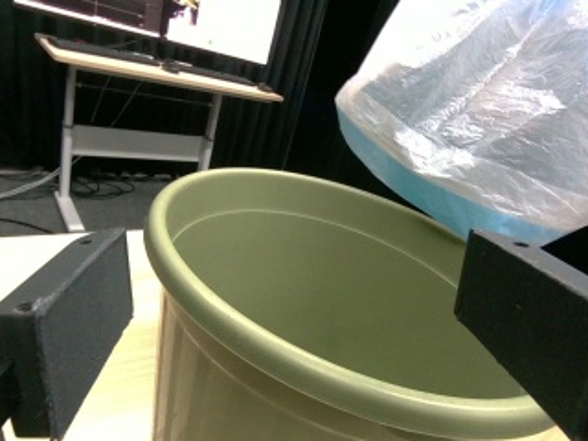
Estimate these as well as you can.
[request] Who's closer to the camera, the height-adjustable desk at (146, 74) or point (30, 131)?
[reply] The height-adjustable desk at (146, 74) is closest.
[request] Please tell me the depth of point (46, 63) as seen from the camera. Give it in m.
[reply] The camera is 1.918 m from point (46, 63).
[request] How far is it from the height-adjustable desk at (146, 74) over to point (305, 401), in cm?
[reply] Roughly 173.9 cm in a straight line.
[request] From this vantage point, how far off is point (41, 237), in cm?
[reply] Around 47.3 cm.
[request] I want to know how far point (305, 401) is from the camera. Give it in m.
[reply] Approximately 0.135 m.
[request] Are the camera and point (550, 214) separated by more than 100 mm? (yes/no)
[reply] yes
